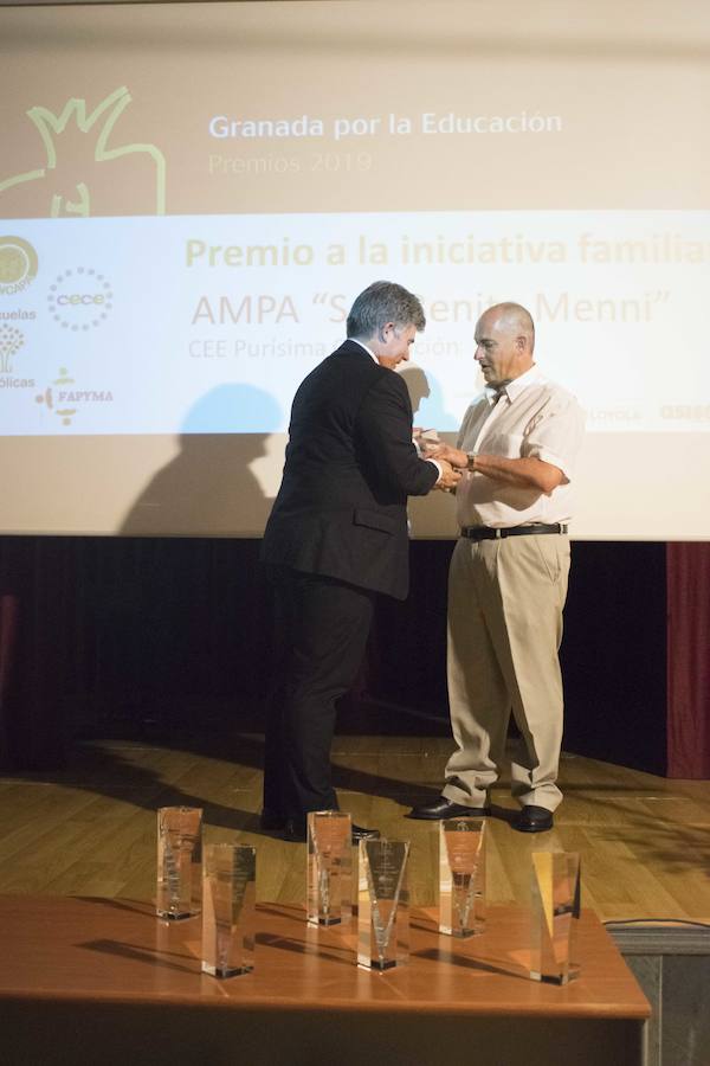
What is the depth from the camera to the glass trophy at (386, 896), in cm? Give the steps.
Opposite edges: (383, 837), (381, 971)
True size parallel to the image plane ≈ 15.4 cm
Apparent size = √((383 − 381)² + (971 − 837)²) = 134 px
Focal length ≈ 1260 px
Depth = focal length × true size ÷ apparent size = 1260 × 15.4 ÷ 134 = 144.8 cm
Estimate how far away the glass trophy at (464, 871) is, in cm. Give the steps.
Opposite edges: (461, 819), (461, 937)
True size parallel to the image plane ≈ 14.8 cm
Apparent size = 937 − 819 = 118 px
Depth = focal length × true size ÷ apparent size = 1260 × 14.8 ÷ 118 = 158.0 cm
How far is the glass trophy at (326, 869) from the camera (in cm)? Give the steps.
Opposite edges: (329, 811), (328, 927)
True size parallel to the image plane ≈ 15.0 cm
Apparent size = √((329 − 328)² + (927 − 811)²) = 116 px
Depth = focal length × true size ÷ apparent size = 1260 × 15.0 ÷ 116 = 162.9 cm
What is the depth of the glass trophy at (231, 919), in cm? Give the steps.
Opposite edges: (227, 843), (225, 979)
True size parallel to the image plane ≈ 15.4 cm
Apparent size = √((227 − 225)² + (979 − 843)²) = 136 px
Depth = focal length × true size ÷ apparent size = 1260 × 15.4 ÷ 136 = 142.7 cm
